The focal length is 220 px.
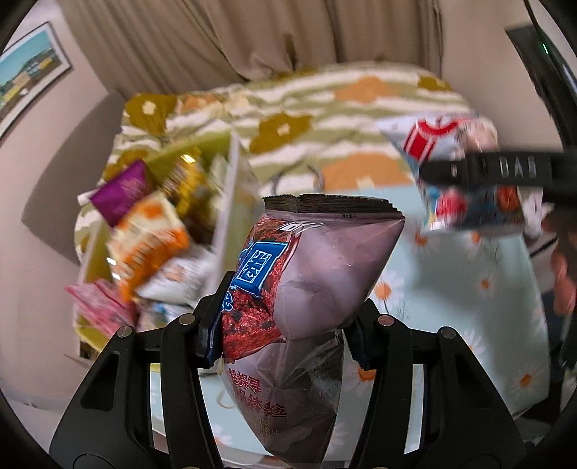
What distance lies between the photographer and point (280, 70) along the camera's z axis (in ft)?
3.533

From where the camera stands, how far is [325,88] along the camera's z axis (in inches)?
34.39

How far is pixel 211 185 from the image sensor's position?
27.4 cm

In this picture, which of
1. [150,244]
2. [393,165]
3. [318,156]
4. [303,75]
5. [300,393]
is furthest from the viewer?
[303,75]

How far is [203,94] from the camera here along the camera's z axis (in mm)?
1129

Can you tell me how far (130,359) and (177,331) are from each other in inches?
0.84

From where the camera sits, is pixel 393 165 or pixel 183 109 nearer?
pixel 393 165

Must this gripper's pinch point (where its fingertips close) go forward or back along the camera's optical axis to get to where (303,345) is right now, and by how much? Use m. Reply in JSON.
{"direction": "back", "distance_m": 0.066}

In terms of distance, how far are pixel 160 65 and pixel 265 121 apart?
95.6cm

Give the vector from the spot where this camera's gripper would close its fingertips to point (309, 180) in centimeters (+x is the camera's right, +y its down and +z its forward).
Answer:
(6.6, -15.5, 50.9)

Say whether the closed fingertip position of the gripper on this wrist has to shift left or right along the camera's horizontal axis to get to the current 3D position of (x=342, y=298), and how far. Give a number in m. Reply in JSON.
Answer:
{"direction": "right", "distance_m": 0.017}

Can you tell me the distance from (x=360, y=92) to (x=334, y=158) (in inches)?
16.71

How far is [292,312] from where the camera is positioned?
63 millimetres

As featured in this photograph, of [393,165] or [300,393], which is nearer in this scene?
[300,393]

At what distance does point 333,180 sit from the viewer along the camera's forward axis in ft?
2.012

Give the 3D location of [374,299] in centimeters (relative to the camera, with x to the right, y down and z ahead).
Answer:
(11.6, 10.4, 26.5)

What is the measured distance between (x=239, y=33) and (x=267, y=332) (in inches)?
53.39

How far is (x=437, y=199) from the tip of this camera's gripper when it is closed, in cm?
13.9

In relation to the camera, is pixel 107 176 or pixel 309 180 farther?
pixel 107 176

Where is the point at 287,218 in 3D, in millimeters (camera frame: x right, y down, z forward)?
(0, -1, 86)

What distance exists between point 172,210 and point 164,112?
1.024 metres

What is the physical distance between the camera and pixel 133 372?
46 millimetres

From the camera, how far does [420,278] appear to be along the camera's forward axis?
10.23 inches

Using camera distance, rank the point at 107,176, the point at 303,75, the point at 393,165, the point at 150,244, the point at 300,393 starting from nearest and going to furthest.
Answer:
the point at 300,393 < the point at 150,244 < the point at 393,165 < the point at 107,176 < the point at 303,75

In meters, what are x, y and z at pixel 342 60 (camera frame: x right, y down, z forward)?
(0.342, -1.004, 1.080)

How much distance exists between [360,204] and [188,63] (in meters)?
1.525

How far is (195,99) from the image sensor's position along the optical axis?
1.021 meters
